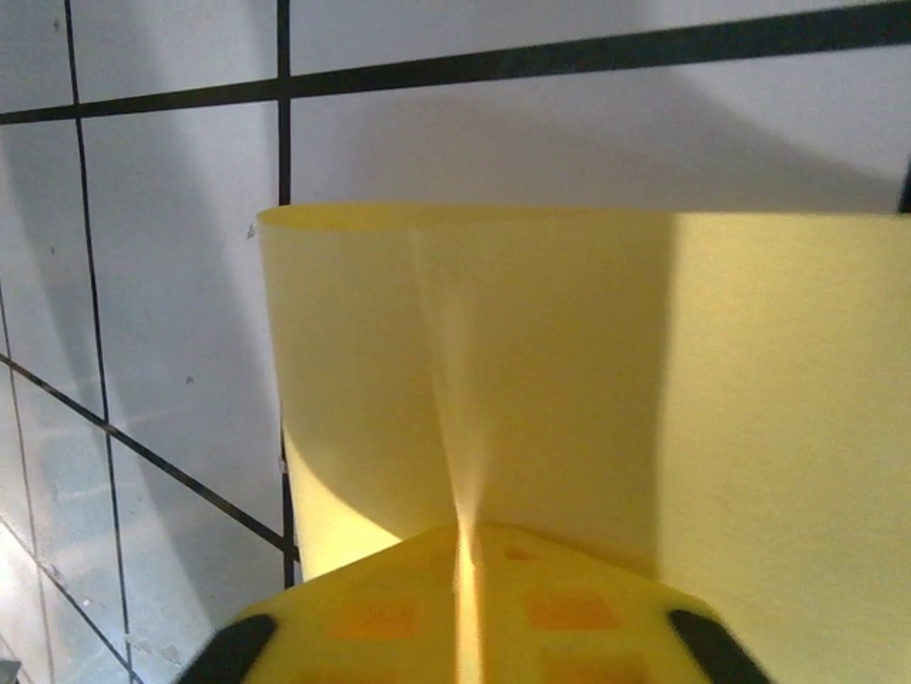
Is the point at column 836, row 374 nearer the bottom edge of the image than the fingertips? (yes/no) no
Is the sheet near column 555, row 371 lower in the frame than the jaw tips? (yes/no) no
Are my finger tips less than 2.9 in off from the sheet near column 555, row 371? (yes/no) yes
